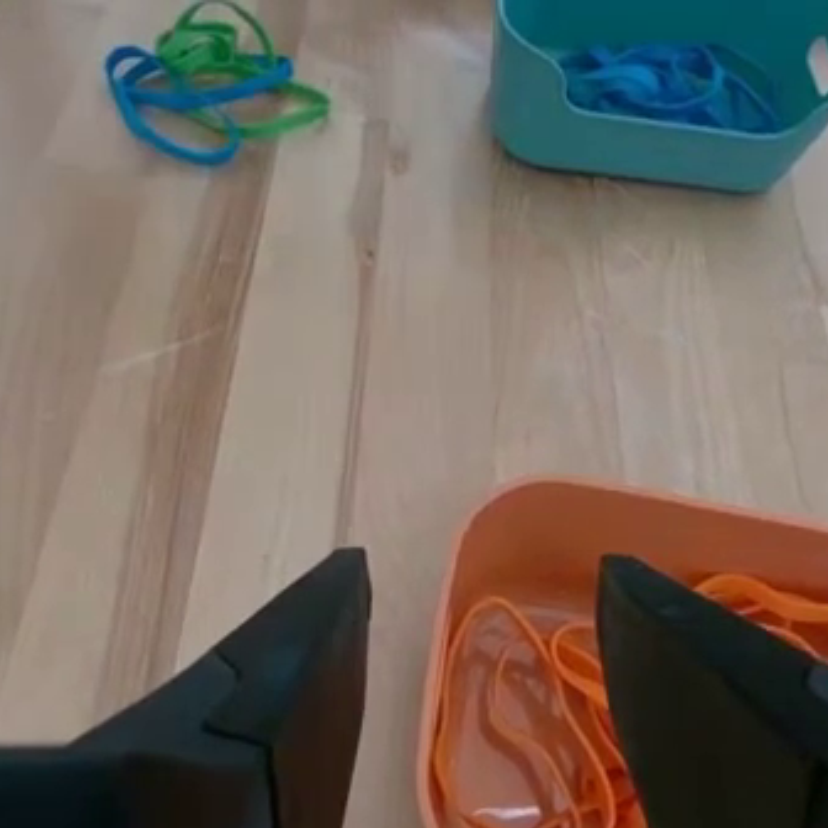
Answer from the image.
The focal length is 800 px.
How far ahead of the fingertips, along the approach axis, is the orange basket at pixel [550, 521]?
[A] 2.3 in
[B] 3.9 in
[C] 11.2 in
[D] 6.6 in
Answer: [B] 3.9 in
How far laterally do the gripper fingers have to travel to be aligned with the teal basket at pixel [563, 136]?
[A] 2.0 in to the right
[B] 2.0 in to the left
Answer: [A] 2.0 in to the right
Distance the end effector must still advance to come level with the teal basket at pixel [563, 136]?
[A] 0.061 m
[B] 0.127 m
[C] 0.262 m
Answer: [C] 0.262 m
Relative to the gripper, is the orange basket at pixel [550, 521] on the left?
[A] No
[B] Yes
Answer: [A] No
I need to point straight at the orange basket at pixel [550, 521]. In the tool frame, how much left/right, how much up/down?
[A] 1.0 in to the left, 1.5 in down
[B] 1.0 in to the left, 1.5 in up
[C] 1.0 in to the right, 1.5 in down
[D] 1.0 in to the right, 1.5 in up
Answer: [C] 1.0 in to the right, 1.5 in down
